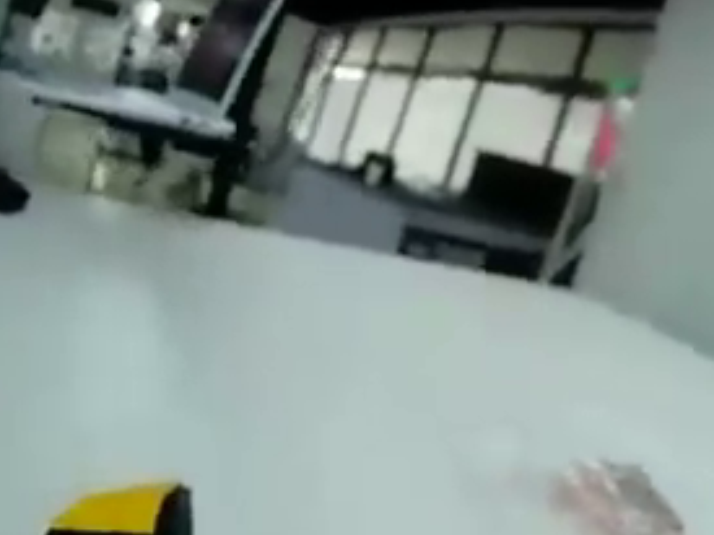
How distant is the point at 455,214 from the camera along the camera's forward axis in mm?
2534

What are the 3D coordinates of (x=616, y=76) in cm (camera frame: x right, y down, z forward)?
(179.5, -136.8, 341.1)

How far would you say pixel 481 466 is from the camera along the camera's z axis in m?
0.32

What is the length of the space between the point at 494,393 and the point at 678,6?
2.97 meters

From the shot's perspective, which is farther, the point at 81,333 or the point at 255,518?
the point at 81,333

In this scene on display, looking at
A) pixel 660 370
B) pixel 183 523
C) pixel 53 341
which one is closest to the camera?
pixel 183 523

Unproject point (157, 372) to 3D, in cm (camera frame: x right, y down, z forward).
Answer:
(-12.4, 6.3, 31.6)

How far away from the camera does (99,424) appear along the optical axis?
0.803ft

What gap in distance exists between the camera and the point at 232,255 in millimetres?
630

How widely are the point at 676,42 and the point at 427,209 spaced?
1.68m

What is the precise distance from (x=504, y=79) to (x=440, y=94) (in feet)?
2.33

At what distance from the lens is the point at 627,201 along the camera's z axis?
259.7cm

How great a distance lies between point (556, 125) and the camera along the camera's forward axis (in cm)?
377.2

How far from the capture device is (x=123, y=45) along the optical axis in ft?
16.47

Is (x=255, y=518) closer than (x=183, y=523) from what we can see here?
No

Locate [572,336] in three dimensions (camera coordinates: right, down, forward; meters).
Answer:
(0.305, 0.101, 0.740)

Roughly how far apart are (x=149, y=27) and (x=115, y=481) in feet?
19.13

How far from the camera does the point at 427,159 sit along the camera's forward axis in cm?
475.3

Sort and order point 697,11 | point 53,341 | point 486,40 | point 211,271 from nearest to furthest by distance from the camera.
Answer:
point 53,341 < point 211,271 < point 697,11 < point 486,40

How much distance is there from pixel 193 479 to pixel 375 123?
17.351 ft

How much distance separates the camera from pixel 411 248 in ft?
7.75

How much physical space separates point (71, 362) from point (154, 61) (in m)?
5.63

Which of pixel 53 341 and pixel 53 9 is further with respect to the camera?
pixel 53 9
